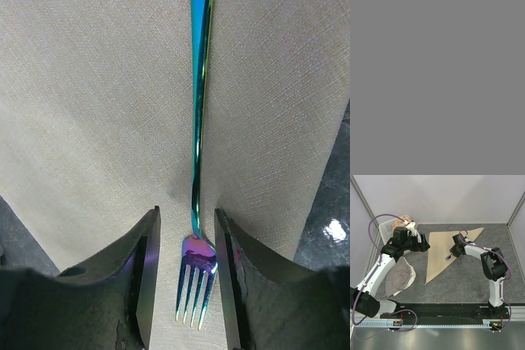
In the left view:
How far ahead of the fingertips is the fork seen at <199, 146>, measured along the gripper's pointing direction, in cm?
1.7 centimeters
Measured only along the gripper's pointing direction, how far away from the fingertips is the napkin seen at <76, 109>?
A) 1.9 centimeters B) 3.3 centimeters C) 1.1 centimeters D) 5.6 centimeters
D) 5.6 centimeters
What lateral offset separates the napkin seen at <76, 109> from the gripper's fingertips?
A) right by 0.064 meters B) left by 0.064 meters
B) left by 0.064 meters
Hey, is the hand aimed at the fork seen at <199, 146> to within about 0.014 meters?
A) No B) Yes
A) No
